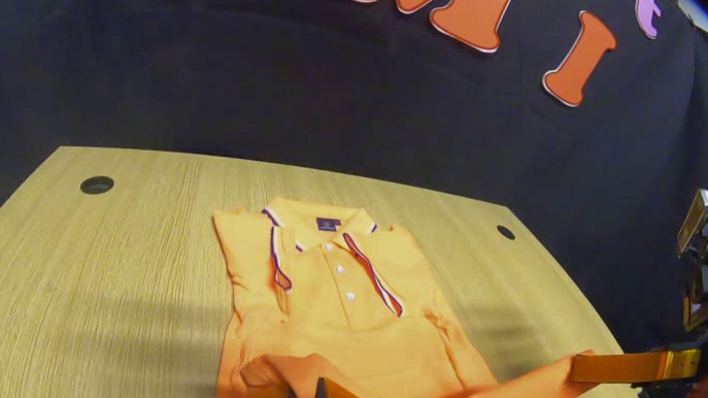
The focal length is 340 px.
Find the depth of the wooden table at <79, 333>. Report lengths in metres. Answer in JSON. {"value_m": 0.213}
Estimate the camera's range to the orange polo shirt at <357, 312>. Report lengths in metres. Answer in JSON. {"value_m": 0.365}
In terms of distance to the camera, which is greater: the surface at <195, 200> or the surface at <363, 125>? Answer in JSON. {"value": "surface at <363, 125>"}
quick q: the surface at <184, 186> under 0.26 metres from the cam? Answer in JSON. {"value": false}
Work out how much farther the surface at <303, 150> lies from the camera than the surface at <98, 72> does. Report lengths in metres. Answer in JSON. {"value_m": 0.235}
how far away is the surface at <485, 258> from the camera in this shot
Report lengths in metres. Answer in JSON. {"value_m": 0.592}
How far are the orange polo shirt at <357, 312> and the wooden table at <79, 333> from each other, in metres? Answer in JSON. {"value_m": 0.313}
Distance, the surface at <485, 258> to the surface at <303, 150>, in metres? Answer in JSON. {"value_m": 0.425}
